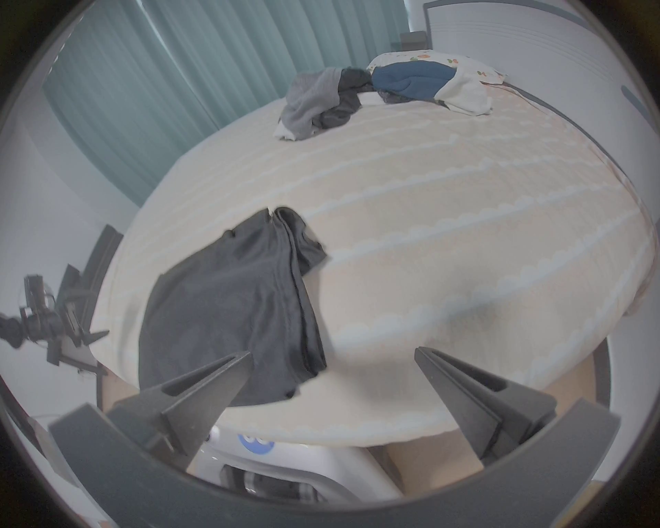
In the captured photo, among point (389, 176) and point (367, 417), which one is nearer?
point (367, 417)

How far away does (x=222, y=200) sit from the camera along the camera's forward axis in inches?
12.38

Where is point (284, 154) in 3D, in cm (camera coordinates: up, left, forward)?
(22.8, 9.3, 32.6)

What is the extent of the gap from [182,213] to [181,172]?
0.58m

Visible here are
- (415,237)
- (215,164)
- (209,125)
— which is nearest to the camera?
(415,237)

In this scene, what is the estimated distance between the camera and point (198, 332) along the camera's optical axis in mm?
169

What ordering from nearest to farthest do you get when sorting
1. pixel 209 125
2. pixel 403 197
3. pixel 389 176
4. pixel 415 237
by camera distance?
pixel 415 237
pixel 403 197
pixel 389 176
pixel 209 125

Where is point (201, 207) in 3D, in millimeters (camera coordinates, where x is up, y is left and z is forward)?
(131, 291, 340)

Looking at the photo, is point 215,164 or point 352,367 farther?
point 215,164

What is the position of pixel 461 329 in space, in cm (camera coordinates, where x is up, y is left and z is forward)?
(-4.9, -10.1, 11.3)

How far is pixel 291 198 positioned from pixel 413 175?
0.552ft

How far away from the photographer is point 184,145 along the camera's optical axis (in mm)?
1165

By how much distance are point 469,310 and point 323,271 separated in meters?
0.13

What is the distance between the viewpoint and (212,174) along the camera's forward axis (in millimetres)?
425

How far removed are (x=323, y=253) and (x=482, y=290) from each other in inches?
5.88

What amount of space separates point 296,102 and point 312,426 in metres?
0.51

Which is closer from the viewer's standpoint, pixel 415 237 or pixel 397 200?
pixel 415 237

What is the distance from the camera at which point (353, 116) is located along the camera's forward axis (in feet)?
1.13

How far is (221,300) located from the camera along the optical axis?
17.8 cm

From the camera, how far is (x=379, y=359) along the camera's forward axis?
123mm

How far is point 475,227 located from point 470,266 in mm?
47

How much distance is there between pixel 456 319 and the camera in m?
0.12

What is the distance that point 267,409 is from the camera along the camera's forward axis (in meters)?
0.12
